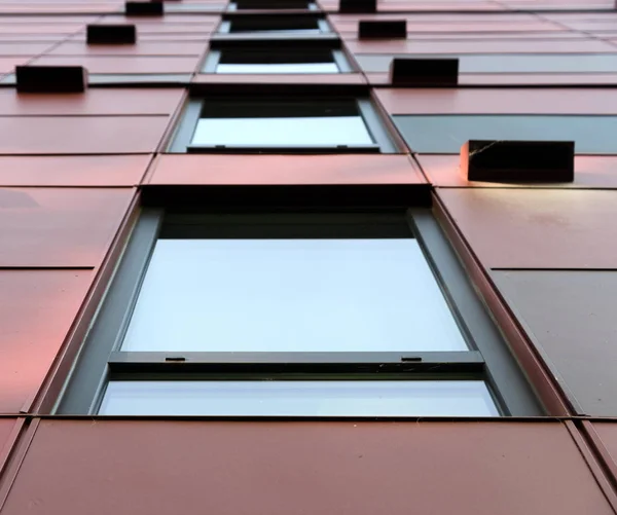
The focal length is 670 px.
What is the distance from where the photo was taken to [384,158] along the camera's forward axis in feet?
23.9

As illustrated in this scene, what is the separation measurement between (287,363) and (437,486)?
1394mm

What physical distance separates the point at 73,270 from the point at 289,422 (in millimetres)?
2287

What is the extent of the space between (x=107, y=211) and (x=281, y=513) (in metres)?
3.71

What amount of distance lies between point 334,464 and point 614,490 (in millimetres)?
1263

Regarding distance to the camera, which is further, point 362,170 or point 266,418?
point 362,170

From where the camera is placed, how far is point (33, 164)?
23.1 ft

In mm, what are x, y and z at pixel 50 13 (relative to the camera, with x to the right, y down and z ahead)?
(-6715, -6353, 17547)

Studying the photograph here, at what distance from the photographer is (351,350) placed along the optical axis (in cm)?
443

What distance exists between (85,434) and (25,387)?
1.79ft

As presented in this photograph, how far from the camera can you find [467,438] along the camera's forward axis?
132 inches

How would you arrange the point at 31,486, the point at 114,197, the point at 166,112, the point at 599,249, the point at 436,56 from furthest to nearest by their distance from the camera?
1. the point at 436,56
2. the point at 166,112
3. the point at 114,197
4. the point at 599,249
5. the point at 31,486

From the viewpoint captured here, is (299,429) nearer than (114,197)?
Yes

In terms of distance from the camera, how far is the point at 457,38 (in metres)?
14.1

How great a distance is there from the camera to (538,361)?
389 centimetres

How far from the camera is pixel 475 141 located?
663cm

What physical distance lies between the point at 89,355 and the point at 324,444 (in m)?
1.76

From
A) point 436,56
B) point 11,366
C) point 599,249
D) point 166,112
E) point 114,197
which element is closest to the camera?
point 11,366

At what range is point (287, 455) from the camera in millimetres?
3242

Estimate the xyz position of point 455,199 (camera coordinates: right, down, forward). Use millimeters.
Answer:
(1337, -525, 6141)

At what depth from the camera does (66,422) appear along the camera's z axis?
11.3ft

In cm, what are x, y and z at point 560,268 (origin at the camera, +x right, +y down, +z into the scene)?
(183, 8, 489)

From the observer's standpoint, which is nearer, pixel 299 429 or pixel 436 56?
pixel 299 429
